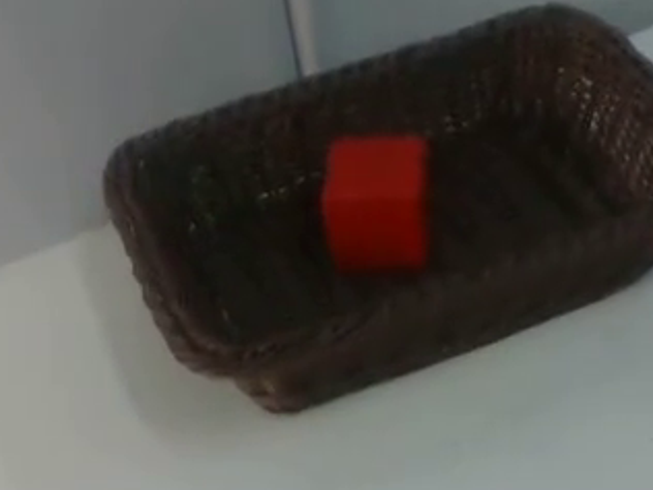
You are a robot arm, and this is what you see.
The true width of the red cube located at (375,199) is 0.051 meters.
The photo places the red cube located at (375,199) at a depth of 0.630 meters.
